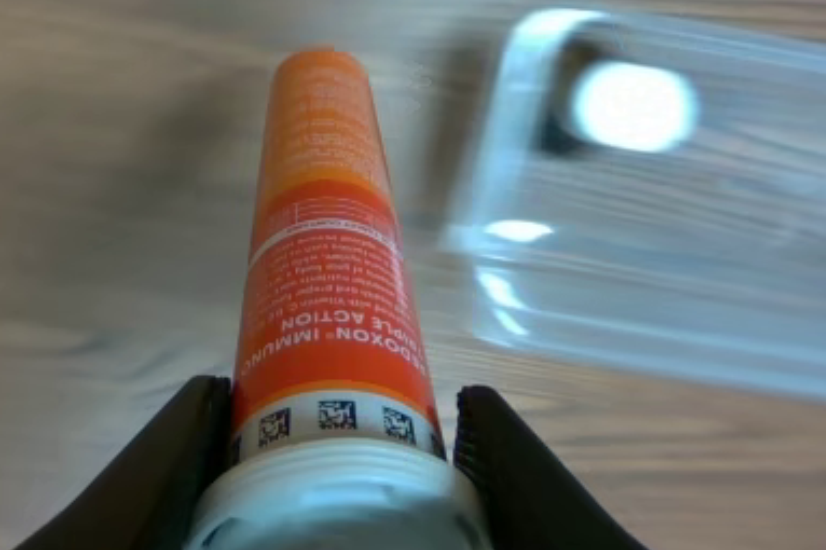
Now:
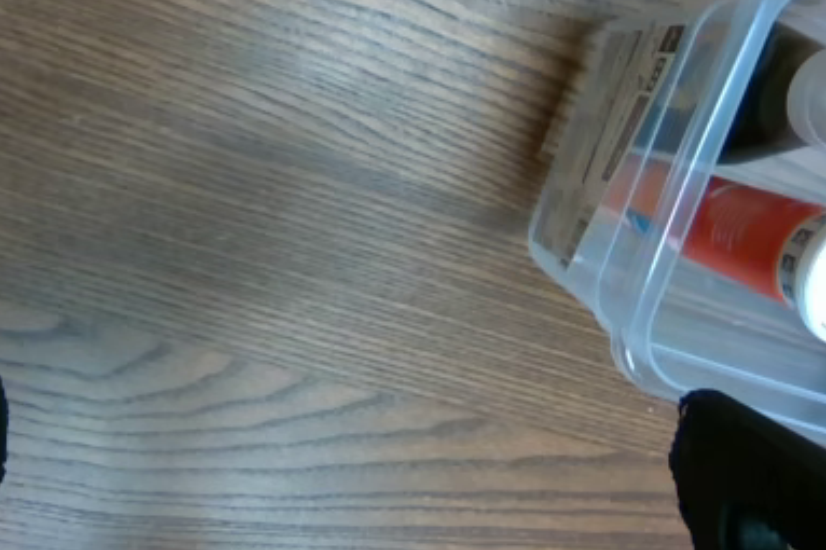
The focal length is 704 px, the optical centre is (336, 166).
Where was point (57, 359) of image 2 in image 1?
[98, 368]
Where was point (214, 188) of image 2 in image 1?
[193, 228]
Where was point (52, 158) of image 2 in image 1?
[72, 221]
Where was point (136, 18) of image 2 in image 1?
[116, 110]
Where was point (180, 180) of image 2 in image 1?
[166, 224]
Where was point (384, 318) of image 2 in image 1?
hidden
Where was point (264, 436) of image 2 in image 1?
hidden
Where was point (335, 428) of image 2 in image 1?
hidden
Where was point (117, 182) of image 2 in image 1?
[121, 232]
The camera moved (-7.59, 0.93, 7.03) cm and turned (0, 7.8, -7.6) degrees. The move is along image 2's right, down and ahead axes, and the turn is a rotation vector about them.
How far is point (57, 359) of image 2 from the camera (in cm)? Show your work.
Match in image 1: (98, 368)
Lens distortion: small
Without the rotation = (98, 368) rotated by (0, -7.8, 7.6) degrees = (-41, 338)
Parallax in x = -41 - 57 = -98 px
Pixels from centre = -41 - 336 = -377 px
Depth = (focal length × move right - pixels from centre × move ahead) / parallax = (704 × (-7.59) - (-377) × 7.03) / (-98) = (-5343.36 - (-2650.31)) / (-98) = -2693.05 / (-98) = 27.5 cm
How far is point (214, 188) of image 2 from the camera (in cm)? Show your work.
Match in image 1: (193, 228)
Lens distortion: small
Without the rotation = (193, 228) rotated by (0, -7.8, 7.6) degrees = (83, 204)
Parallax in x = 83 - 214 = -131 px
Pixels from centre = 83 - 336 = -253 px
Depth = (focal length × move right - pixels from centre × move ahead) / parallax = (704 × (-7.59) - (-253) × 7.03) / (-131) = (-5343.36 - (-1778.59)) / (-131) = -3564.77 / (-131) = 27.2 cm
